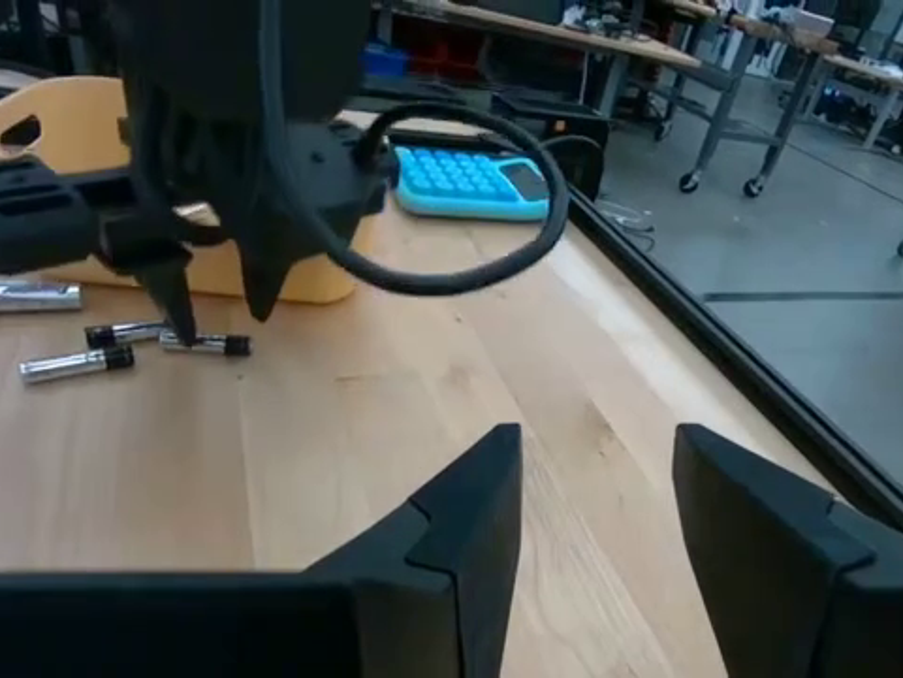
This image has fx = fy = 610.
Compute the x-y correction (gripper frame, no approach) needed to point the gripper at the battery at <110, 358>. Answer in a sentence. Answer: It's 8.6 inches to the left and 2.1 inches down in the gripper's frame.
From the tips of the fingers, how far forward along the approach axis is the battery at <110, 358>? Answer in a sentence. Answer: I'd say 6.8 inches.
